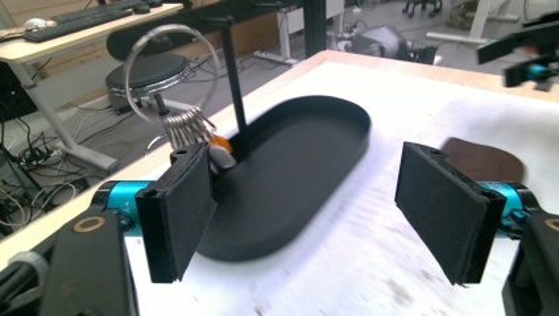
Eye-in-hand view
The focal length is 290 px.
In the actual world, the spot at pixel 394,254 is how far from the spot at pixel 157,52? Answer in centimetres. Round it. 27
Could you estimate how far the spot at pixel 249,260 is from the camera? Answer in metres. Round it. 0.27
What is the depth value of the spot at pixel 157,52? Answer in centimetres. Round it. 24
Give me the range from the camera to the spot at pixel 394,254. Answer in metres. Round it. 0.26
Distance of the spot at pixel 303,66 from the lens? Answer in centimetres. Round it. 65
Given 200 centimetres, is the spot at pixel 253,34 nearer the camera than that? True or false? false
